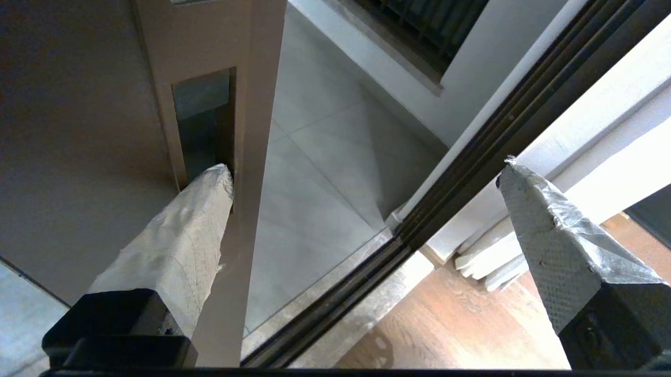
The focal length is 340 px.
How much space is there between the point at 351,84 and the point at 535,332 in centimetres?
140.3

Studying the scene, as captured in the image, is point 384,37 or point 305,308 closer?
point 305,308

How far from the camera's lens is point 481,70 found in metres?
1.354

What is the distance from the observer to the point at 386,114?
1.757 meters

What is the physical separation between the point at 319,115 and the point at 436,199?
76.0cm

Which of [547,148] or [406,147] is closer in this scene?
[547,148]

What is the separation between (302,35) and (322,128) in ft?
2.211

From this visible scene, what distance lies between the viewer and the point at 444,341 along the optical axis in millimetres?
1168

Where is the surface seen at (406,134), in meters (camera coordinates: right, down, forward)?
(0.356, -0.270, 1.717)

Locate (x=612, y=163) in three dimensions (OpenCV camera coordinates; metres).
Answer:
(0.616, -0.055, 0.751)

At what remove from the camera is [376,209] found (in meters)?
1.428

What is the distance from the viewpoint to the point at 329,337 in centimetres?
107.1

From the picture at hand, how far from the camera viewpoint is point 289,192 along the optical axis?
1.363 m

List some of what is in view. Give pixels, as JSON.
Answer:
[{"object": "dark recessed handle", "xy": [204, 115]}]

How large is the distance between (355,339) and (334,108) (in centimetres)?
106.3

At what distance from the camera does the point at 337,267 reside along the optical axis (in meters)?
1.243

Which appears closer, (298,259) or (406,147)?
(298,259)

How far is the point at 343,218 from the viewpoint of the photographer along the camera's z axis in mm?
1365
